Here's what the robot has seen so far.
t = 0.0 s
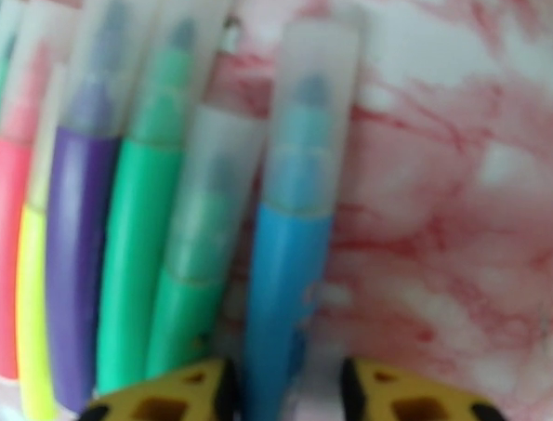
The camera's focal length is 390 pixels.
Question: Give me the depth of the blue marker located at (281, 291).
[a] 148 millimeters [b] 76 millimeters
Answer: b

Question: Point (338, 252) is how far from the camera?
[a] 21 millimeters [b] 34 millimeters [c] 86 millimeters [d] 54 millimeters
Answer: c

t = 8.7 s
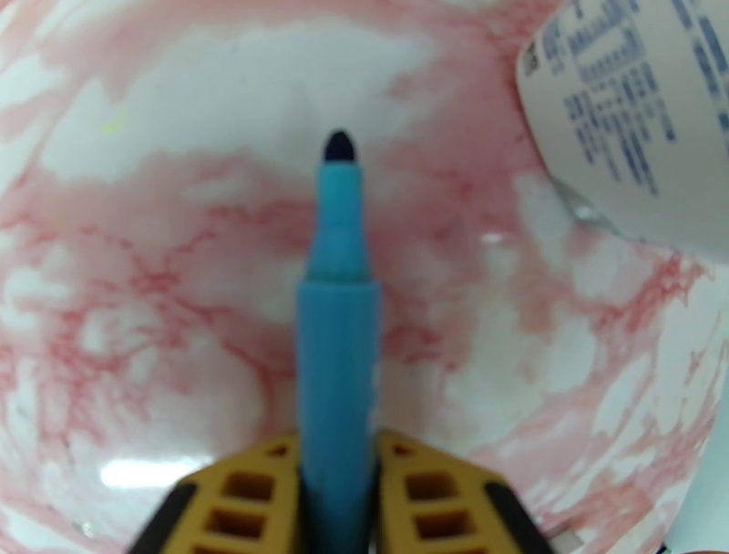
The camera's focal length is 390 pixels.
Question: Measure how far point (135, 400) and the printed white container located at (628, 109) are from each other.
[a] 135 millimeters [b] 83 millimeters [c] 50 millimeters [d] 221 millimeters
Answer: a

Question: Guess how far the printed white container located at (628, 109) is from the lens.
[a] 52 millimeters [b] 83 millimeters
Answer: a

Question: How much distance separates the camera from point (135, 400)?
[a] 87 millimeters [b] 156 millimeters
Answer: a

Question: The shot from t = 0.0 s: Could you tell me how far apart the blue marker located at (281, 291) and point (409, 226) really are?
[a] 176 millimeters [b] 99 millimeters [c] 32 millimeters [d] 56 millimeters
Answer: c

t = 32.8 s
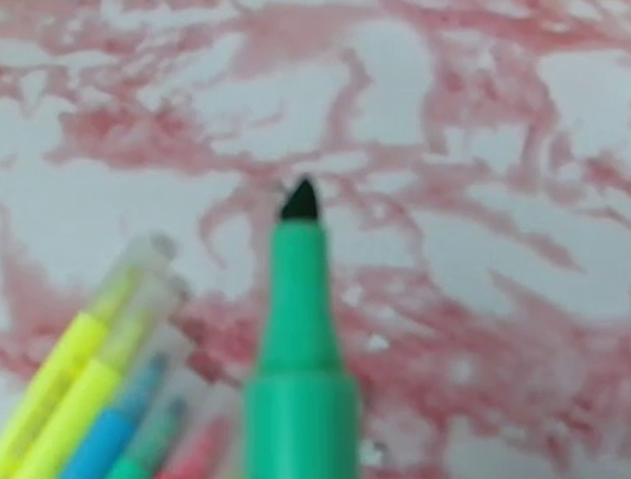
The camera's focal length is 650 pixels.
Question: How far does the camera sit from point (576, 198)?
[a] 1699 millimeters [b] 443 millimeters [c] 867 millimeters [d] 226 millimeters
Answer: d

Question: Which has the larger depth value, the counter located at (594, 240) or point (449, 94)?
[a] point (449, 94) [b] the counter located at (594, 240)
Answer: a

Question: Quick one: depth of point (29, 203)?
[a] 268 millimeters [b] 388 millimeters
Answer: a

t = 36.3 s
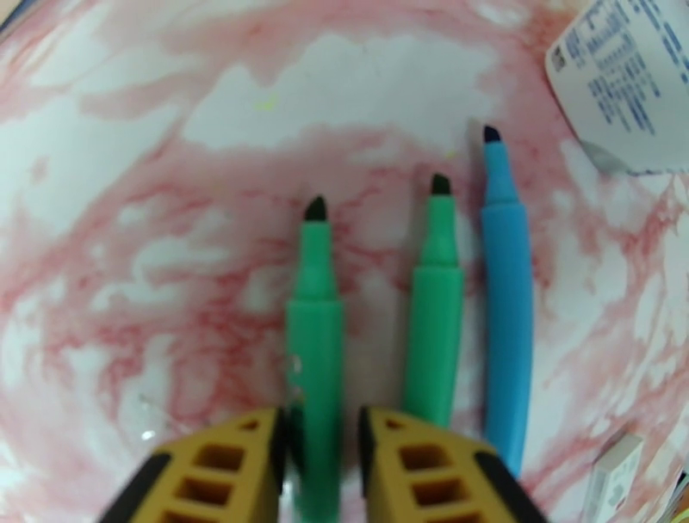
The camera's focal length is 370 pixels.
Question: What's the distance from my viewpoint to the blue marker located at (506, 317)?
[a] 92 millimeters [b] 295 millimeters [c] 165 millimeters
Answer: a

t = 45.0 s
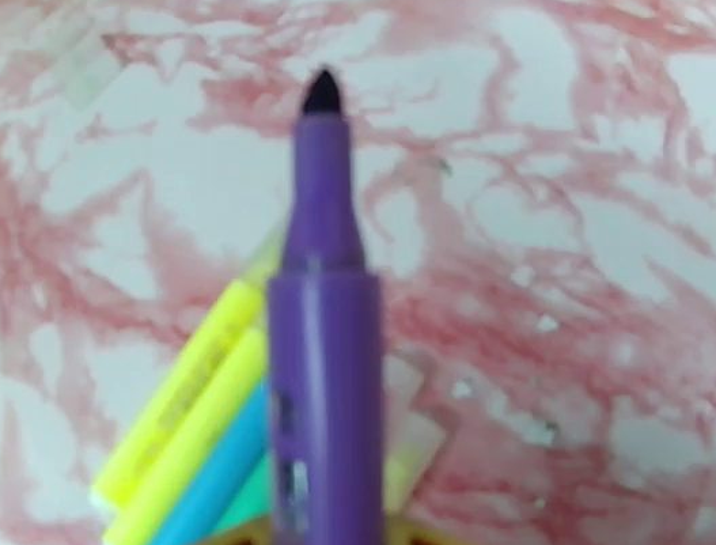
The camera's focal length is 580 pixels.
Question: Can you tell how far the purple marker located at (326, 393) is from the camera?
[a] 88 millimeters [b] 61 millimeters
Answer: b

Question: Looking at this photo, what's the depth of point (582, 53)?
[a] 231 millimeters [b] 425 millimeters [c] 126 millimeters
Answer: a

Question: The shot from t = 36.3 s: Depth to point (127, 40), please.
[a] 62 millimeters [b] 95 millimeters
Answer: b

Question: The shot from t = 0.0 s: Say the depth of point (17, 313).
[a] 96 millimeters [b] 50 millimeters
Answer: a

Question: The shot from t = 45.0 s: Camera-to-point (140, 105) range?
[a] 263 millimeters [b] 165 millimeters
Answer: a

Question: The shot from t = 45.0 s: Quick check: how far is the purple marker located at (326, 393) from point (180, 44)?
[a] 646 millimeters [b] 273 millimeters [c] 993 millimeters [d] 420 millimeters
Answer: b

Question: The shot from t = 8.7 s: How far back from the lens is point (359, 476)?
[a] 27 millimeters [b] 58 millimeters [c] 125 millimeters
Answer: b

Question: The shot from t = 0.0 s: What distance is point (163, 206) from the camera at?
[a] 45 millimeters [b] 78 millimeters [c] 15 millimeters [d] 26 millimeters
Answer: b

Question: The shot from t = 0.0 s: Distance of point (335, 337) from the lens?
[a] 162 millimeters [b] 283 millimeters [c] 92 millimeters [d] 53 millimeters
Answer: c

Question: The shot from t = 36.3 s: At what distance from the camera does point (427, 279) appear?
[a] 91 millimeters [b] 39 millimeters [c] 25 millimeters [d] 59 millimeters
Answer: a

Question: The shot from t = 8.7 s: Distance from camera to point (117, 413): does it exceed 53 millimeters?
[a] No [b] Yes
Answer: b

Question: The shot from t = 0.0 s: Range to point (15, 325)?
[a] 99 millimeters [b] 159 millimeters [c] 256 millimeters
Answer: a

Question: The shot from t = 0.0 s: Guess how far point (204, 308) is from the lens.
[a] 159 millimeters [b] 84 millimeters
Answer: b

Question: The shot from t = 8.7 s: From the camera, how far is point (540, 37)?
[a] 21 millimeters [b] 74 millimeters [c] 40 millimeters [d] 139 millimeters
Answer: b

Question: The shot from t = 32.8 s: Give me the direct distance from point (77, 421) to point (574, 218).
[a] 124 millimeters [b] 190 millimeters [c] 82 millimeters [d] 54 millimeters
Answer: b

